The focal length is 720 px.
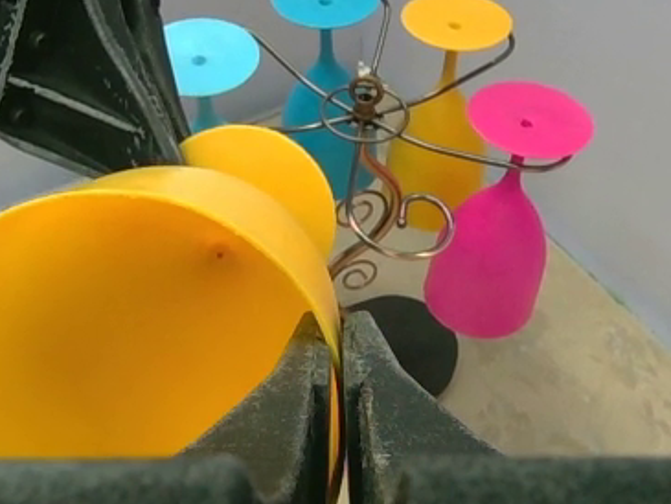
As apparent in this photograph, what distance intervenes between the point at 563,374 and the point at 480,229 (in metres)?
0.29

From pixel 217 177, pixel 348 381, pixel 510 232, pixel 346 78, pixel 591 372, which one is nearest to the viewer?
pixel 348 381

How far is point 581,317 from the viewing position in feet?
2.48

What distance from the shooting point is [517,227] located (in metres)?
0.48

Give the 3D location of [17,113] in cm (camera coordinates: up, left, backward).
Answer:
(5.2, 12.0, -27.2)

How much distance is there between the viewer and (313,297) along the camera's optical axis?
13.1 cm

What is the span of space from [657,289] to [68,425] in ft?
2.27

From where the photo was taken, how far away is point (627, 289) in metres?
0.77

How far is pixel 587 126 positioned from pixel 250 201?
0.33 m

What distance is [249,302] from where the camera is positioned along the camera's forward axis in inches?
7.44

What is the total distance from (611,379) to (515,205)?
0.32 m

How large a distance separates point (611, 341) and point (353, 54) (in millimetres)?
554

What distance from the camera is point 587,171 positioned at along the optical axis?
76.3 cm

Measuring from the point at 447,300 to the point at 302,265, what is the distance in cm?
38.8

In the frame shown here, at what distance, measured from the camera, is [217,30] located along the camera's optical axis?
47.2 centimetres

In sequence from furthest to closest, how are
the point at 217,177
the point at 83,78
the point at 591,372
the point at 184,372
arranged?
the point at 591,372, the point at 83,78, the point at 184,372, the point at 217,177

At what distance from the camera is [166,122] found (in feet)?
0.89

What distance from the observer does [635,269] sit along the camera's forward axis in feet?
2.47

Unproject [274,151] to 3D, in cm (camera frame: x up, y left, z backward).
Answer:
(3.8, 2.3, -27.6)

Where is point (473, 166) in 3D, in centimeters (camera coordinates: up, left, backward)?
(6.5, -10.5, -55.1)

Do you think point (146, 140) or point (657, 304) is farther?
point (657, 304)

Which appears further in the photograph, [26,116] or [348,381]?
[26,116]

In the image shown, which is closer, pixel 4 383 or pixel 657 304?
pixel 4 383
